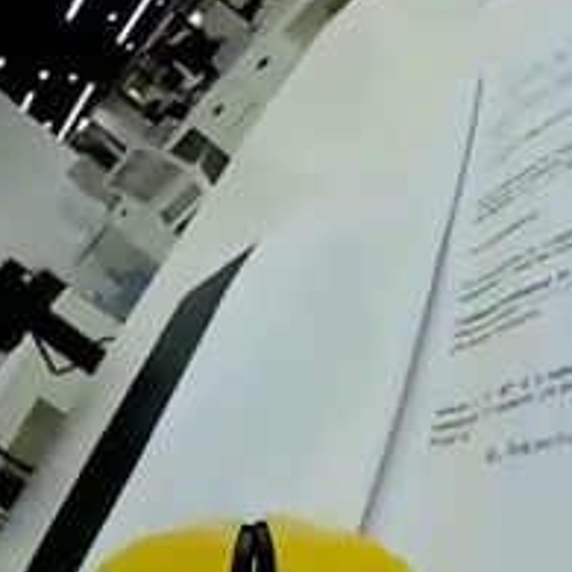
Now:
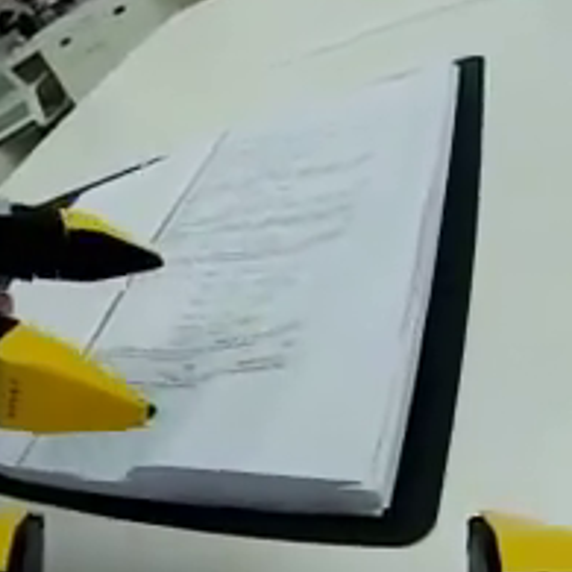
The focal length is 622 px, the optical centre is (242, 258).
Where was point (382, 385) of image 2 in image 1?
out of view
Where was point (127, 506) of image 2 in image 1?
out of view
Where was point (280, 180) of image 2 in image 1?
out of view
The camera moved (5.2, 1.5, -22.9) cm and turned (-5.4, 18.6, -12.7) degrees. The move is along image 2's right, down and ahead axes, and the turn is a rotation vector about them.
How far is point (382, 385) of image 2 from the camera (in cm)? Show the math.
Match in image 1: out of view, so can't triangulate
Depth by eye ≈ 20.3 cm
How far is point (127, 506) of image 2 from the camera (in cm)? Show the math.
Match in image 1: out of view, so can't triangulate
Depth by eye ≈ 23.4 cm
